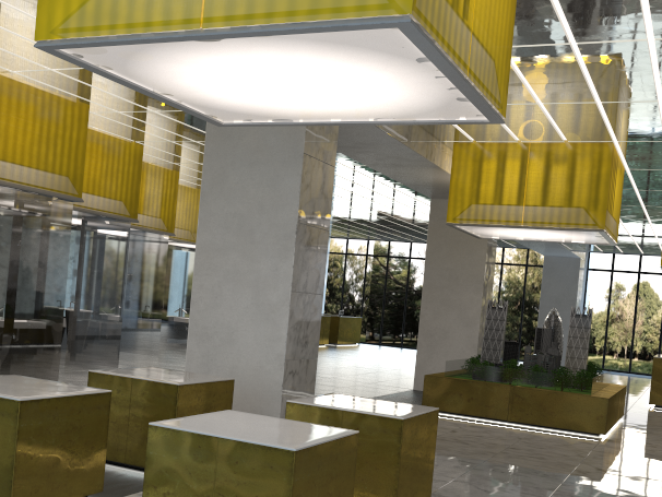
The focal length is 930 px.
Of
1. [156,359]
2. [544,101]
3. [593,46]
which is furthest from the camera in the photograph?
[156,359]

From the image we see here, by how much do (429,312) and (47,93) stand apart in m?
13.3

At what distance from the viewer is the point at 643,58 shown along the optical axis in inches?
543

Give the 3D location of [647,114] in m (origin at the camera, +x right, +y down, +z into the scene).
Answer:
(5.18, -2.23, 17.33)

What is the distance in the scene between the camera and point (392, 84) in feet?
27.1

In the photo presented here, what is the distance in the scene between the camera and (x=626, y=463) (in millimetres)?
16870

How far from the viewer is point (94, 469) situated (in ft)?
29.8

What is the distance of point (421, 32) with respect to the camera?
6.60 m

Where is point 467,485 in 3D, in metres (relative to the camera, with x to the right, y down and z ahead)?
(1.74, 3.16, 12.86)

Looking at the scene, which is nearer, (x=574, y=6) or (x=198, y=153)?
(x=574, y=6)

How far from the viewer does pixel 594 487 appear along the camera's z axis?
14.0 metres

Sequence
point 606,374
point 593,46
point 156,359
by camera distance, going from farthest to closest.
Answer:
point 156,359
point 606,374
point 593,46

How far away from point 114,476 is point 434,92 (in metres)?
5.59

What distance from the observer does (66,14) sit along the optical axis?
23.9ft

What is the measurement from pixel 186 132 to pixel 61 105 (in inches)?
165

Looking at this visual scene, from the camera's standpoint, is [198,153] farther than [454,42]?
Yes

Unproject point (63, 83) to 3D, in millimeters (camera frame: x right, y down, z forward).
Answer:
(-4969, -3125, 17098)

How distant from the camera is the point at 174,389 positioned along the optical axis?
35.1 ft

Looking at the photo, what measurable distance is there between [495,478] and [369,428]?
4.41 m

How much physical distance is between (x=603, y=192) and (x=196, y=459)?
47.8 ft

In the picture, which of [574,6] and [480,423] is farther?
[480,423]

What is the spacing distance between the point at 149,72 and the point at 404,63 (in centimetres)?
224

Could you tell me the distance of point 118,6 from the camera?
7120 mm
